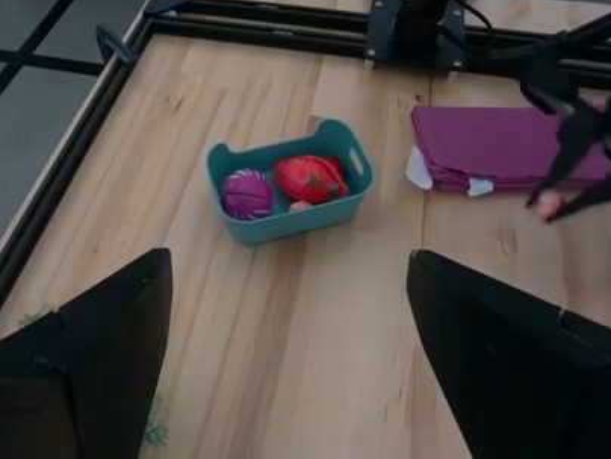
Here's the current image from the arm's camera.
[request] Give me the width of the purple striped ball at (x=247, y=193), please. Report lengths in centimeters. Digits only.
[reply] 5.0
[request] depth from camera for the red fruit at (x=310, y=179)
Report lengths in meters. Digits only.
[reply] 0.486
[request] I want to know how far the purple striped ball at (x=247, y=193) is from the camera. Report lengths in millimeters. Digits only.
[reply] 479
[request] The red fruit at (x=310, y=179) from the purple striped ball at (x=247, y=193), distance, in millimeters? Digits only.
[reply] 65
